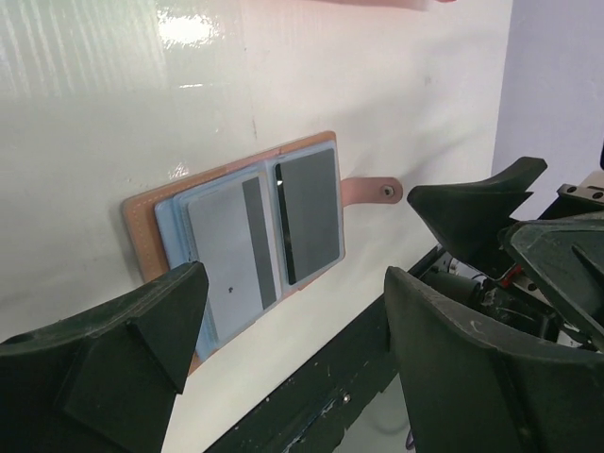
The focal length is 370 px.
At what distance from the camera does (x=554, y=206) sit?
27.7 cm

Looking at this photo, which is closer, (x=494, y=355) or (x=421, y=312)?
(x=494, y=355)

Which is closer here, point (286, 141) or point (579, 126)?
point (286, 141)

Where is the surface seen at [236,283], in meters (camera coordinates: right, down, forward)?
(-0.040, 0.031, 0.212)

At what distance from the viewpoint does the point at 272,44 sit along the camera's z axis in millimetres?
207

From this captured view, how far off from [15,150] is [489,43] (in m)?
0.53

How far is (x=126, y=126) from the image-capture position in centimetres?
15.6

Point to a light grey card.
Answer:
[226,250]

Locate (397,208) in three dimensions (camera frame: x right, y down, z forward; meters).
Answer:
(0.093, -0.022, 0.373)

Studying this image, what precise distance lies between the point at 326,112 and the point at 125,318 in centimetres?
20.5

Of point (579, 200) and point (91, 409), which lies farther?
point (579, 200)

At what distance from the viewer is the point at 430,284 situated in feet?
1.47

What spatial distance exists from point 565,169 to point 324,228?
1.683ft

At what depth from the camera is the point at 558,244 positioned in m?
0.18

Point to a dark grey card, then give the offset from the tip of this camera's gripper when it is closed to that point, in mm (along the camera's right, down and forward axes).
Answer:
[310, 215], offset (7, -26, 103)

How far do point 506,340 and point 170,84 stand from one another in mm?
164

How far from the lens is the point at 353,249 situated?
32.4 cm

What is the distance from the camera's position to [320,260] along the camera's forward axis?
0.27 metres

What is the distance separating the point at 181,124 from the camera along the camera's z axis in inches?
6.90
